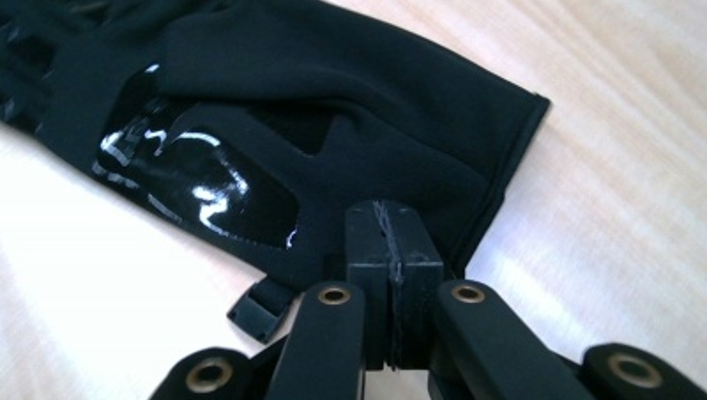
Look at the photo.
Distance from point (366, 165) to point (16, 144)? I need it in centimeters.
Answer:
It comes to 10.6 centimeters.
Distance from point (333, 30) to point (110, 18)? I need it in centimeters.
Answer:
It comes to 7.8 centimeters.
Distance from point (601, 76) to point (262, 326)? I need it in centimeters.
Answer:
It comes to 14.9 centimeters.
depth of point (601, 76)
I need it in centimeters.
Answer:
About 14.6 centimeters.
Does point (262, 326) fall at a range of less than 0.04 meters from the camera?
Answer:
No.
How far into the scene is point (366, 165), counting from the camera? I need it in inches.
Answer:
4.3 inches from the camera.
